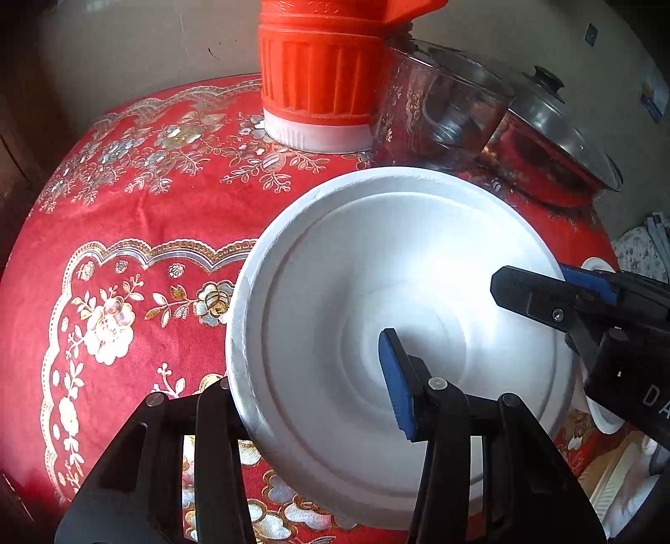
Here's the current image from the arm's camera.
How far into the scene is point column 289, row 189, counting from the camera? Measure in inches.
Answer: 7.0 inches
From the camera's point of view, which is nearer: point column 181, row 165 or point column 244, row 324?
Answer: point column 244, row 324
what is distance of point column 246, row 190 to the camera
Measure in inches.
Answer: 6.9 inches
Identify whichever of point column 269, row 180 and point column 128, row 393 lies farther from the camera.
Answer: point column 269, row 180
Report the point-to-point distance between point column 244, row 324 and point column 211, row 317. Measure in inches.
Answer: 2.4 inches
